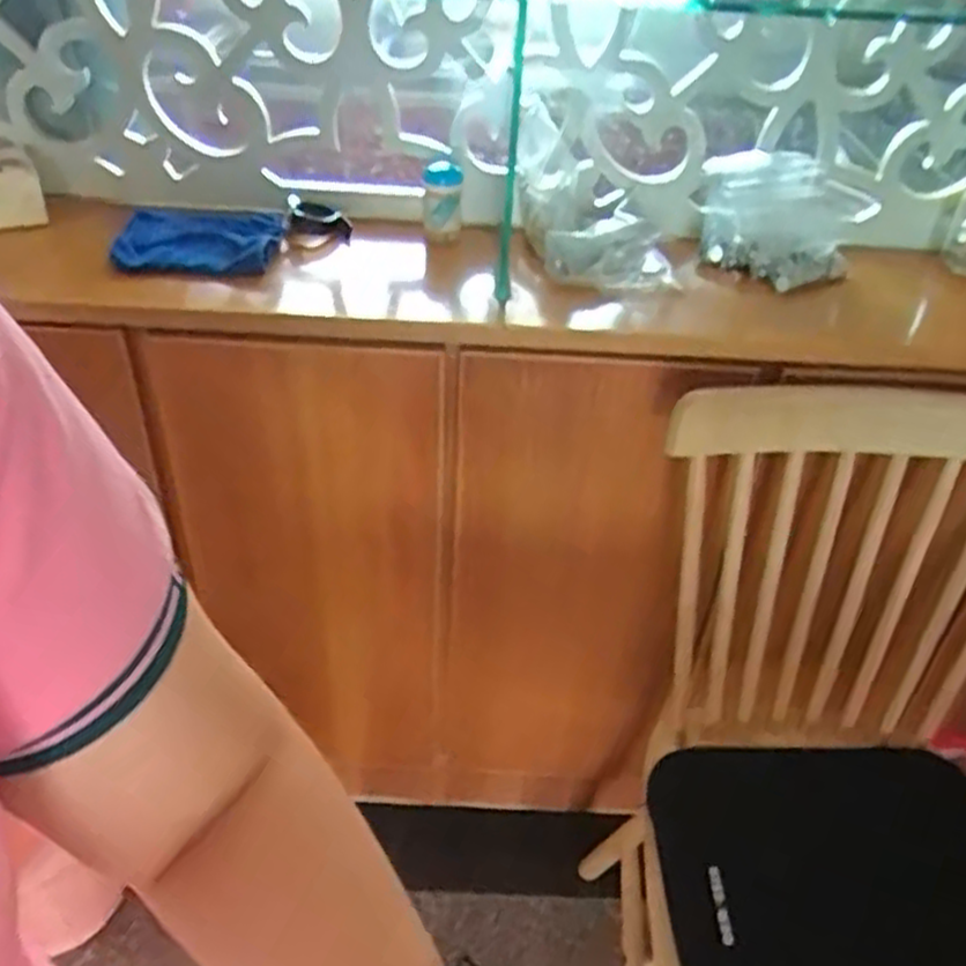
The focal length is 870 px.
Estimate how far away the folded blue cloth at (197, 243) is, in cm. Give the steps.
Endpoints: (113, 241), (280, 247)
Actual size: about 18.1 cm
Size in pixels = sqrt((280 - 113)^2 + (247 - 241)^2) = 167 px
Distance = focal length * actual size / size in pixels = 870 * 18.1 / 167 = 94.3 cm
